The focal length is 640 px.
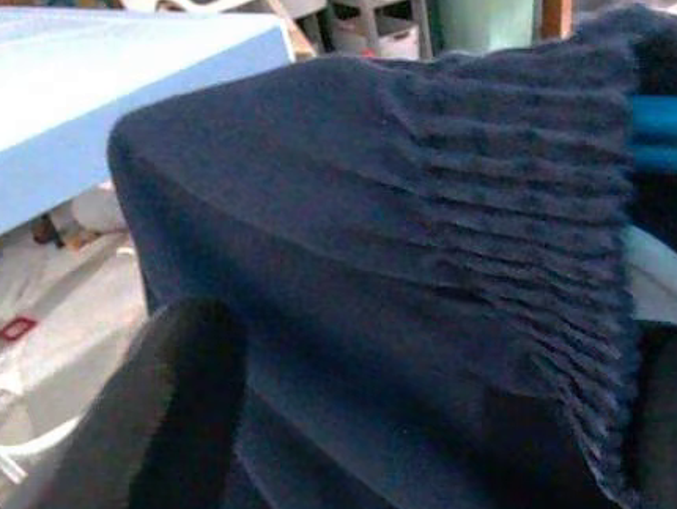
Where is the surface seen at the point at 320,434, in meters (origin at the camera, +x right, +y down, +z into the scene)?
(-0.004, 0.036, 0.127)

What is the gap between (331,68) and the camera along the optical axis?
0.329 feet

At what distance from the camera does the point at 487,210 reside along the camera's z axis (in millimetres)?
84

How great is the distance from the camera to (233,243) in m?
0.123

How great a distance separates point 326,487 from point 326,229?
0.059 m

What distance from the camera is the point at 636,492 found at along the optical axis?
0.273ft

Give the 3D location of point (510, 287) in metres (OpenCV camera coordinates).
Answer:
(0.024, 0.005, 0.087)

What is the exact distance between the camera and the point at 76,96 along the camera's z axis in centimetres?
43.6

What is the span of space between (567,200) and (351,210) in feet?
0.121

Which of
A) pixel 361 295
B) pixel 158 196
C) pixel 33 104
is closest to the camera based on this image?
pixel 361 295

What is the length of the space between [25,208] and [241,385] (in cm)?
34.7

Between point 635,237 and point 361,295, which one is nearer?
point 635,237

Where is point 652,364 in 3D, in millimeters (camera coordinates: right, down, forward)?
(42, 15, 82)

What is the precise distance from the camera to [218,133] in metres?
0.119

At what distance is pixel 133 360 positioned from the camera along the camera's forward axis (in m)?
0.077

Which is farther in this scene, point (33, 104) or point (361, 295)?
point (33, 104)

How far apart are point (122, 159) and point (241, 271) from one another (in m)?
0.039

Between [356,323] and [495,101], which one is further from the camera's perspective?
[356,323]

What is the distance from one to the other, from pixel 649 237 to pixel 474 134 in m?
0.026

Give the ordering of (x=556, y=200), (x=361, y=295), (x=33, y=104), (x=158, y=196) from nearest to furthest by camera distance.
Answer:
(x=556, y=200) < (x=361, y=295) < (x=158, y=196) < (x=33, y=104)

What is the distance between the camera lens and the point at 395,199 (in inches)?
3.78

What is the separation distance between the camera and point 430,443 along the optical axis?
0.379 ft
